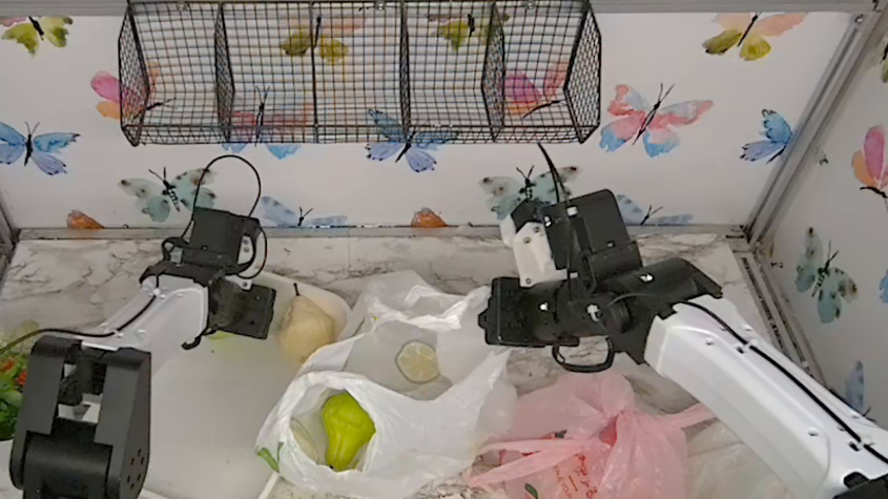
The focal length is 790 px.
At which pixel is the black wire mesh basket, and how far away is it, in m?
(188, 63), 1.002 m
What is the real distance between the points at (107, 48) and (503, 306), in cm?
52.8
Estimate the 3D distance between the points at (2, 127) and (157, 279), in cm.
50.6
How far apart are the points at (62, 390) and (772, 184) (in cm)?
106.3
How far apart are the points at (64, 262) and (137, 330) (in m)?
0.59
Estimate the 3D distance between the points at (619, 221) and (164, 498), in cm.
55.5
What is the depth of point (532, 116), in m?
1.12
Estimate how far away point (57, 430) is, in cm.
62.0
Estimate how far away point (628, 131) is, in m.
1.14
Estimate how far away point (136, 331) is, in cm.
66.9
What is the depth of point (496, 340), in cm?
76.7
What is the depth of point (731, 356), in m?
0.56
